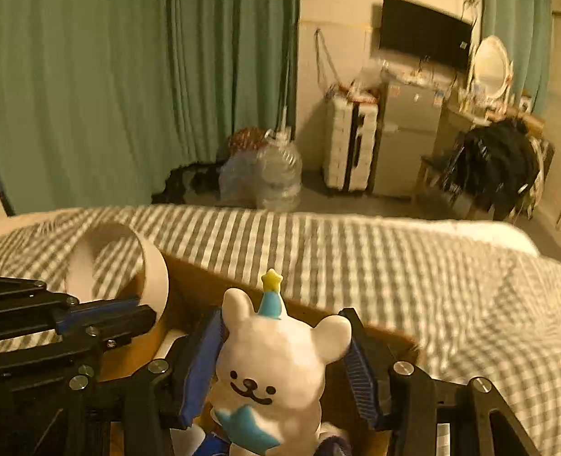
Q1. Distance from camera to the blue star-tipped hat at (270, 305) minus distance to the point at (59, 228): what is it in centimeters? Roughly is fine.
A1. -25 cm

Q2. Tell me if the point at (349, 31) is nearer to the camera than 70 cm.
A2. No

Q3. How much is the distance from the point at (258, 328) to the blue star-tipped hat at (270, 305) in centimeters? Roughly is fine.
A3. 1 cm

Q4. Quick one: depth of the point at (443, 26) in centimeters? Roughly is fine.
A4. 137 cm

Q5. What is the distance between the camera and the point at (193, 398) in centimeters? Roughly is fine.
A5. 7 cm

